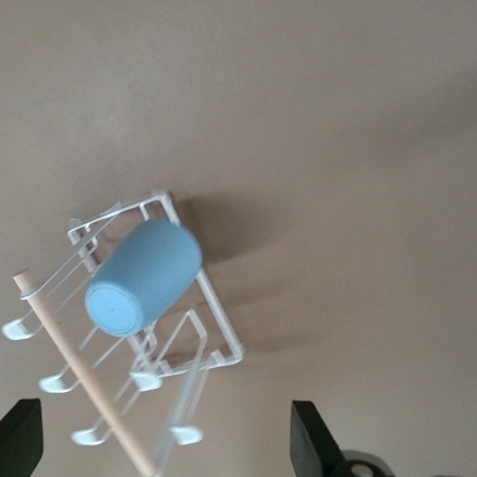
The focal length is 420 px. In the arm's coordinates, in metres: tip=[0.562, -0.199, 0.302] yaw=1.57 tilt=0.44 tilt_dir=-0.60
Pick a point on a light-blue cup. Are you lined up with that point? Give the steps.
Light-blue cup: pixel (144, 274)
Where the gripper would land: (258, 200)
Gap right in the picture ≈ -0.073 m
Gap up in the picture ≈ -0.023 m
Picture right, in the arm's axes = (cos(yaw), sin(yaw)) = (cos(1.57), sin(1.57)) = (0.001, 1.000)
Picture up, in the arm's axes = (-sin(yaw), cos(yaw)) = (-1.000, 0.001)
Move = gap right × picture right + gap up × picture up = -0.073 × (0.001, 1.000) + (-0.023) × (-1.000, 0.001) = (0.023, -0.073) m
Goal = tip + move = (0.562, -0.199) + (0.023, -0.073) = (0.585, -0.272) m
Distance to move = √(0.023² + (-0.073)²) = 0.077 m
Lined up (within 0.02 m)? 0.077 ≥ 0.02, so no
